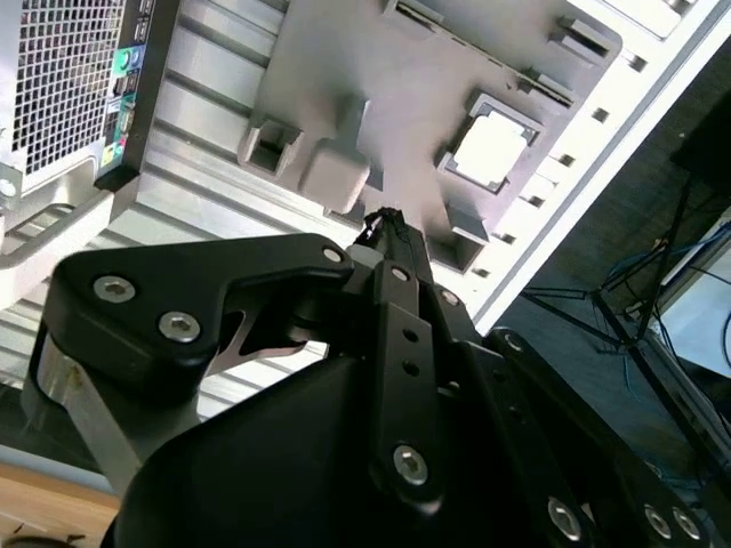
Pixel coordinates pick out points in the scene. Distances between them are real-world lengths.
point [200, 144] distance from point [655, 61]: 345mm
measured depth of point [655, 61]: 319mm
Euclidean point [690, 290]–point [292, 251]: 1462mm
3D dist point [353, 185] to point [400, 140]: 144mm
